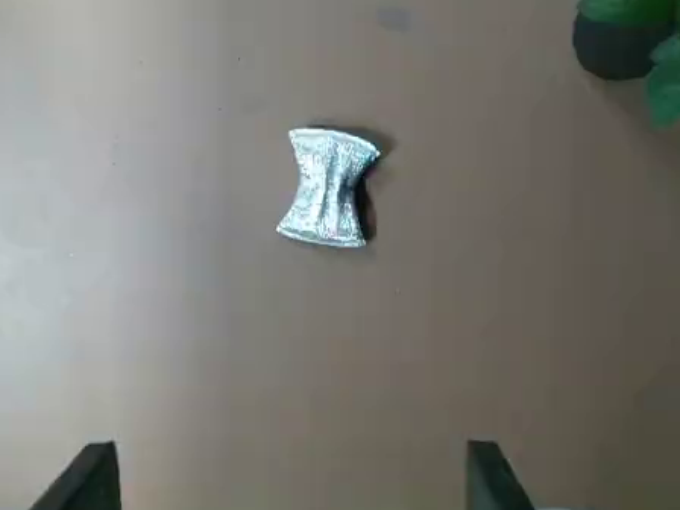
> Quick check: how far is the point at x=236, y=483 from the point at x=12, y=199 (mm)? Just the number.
413
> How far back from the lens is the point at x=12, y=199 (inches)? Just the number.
25.0
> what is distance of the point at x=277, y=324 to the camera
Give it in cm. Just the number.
65.9
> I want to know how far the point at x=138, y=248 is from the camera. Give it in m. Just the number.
0.644
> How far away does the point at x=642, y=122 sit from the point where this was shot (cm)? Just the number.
60.5
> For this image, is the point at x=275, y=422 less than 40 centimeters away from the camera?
No.
